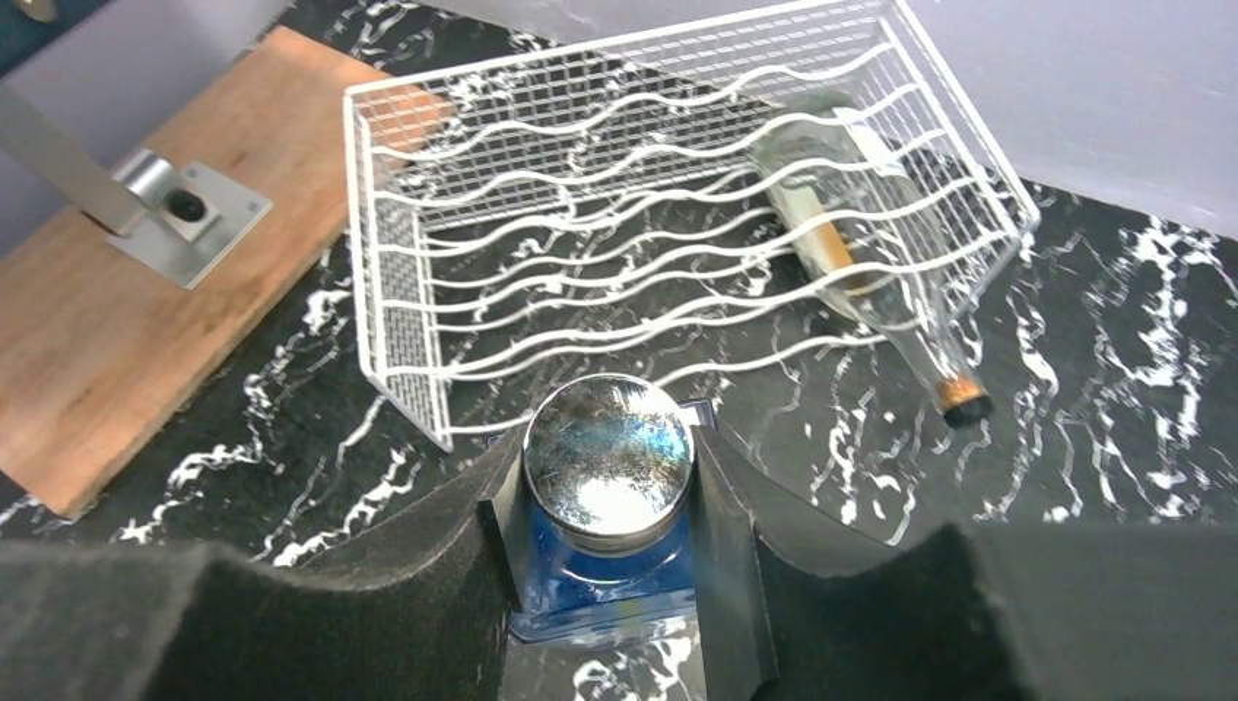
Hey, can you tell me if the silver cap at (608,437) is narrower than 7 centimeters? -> yes
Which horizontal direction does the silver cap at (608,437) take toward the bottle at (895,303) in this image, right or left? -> right
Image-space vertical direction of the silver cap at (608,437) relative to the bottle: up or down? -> down
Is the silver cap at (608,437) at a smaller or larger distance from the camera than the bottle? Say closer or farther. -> closer
